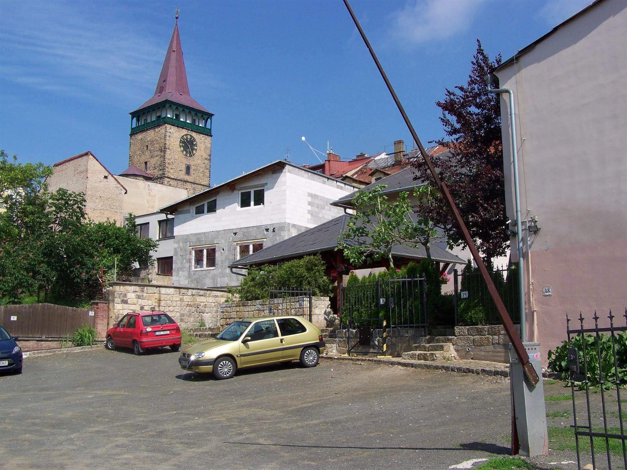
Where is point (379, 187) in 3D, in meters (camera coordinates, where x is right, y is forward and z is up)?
(1.95, 17.69, 1.38)

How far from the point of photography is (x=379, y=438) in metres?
8.12

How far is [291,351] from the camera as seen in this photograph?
15.4 metres

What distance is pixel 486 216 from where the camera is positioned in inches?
619

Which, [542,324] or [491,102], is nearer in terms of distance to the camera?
[542,324]

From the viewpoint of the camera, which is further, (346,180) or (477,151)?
(346,180)

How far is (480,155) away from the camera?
17.3m

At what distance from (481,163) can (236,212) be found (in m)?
19.9

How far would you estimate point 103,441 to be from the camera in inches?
339

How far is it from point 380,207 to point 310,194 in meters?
15.8

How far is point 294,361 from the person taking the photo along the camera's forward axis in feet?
54.1

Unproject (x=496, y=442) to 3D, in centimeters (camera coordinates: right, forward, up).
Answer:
(224, 740, -255)

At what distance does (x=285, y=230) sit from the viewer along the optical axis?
32.1 metres

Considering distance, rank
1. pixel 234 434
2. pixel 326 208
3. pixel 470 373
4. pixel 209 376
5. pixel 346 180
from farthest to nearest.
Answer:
pixel 346 180
pixel 326 208
pixel 209 376
pixel 470 373
pixel 234 434

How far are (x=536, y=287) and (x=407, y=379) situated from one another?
3.88 metres

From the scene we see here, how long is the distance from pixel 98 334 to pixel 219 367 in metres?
12.1

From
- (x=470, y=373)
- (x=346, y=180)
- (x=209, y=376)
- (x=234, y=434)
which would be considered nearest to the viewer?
(x=234, y=434)

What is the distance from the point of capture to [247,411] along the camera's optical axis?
35.3 ft

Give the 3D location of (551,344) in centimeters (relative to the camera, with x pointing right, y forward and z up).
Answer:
(546, 1384, -252)

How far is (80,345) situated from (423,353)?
586 inches

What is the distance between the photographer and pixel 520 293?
45.9 feet

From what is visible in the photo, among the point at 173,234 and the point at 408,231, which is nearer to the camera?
the point at 408,231

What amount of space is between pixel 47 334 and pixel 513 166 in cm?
2018
